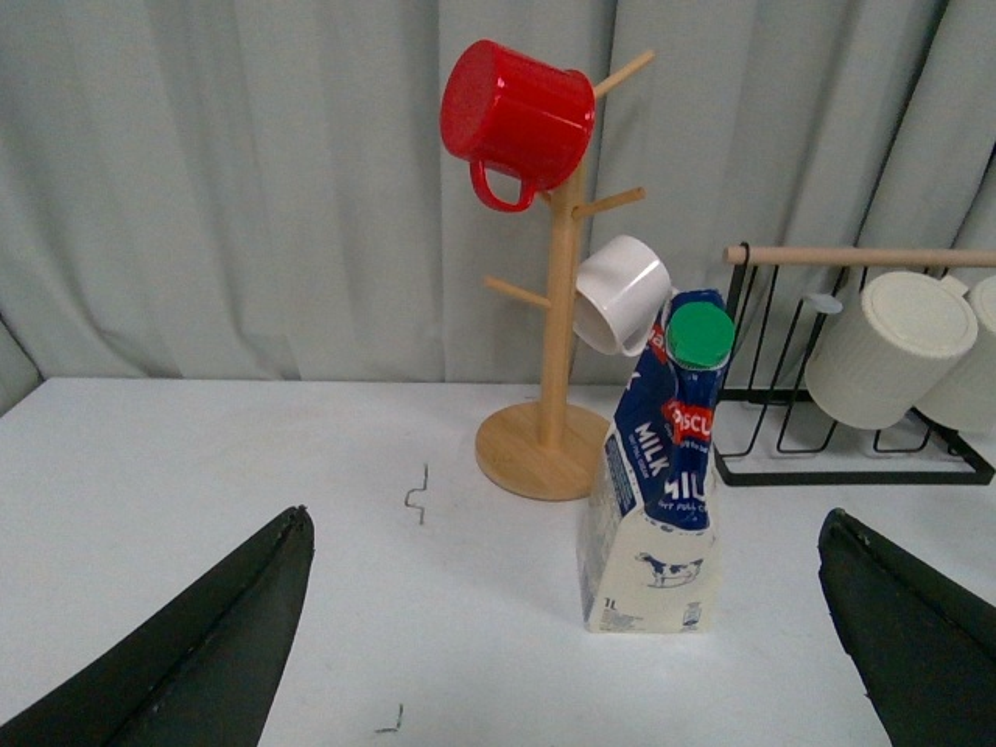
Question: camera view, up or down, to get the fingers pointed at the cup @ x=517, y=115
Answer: The gripper, to aim squarely at the cup @ x=517, y=115, must move in the image up.

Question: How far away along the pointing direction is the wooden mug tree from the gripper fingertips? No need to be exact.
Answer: Ignoring sideways offset, the wooden mug tree is ahead of the fingertips along the gripper's axis by 345 mm.

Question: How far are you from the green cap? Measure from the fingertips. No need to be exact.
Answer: Straight-line range from the fingertips to the green cap: 213 mm.

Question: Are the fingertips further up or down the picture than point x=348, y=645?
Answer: The fingertips are further up in the picture.

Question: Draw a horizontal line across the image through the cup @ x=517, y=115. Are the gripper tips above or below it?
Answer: In the image, the gripper tips are below the cup @ x=517, y=115.

